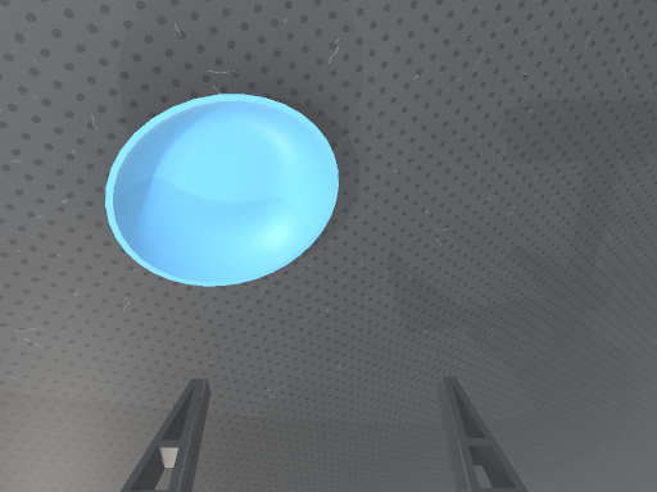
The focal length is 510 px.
> Which is more close to camera, the bowl at x=222, y=190 or point x=136, y=87?
Point x=136, y=87
> depth from camera for point x=596, y=27
(Unit: cm)
27.8 centimeters
> Next, the distance between the bowl at x=222, y=190 and point x=476, y=18. (Unit: cm)
15.5 centimeters
> Which object has the greater depth, point x=3, y=452 or point x=652, y=31?
Point x=3, y=452
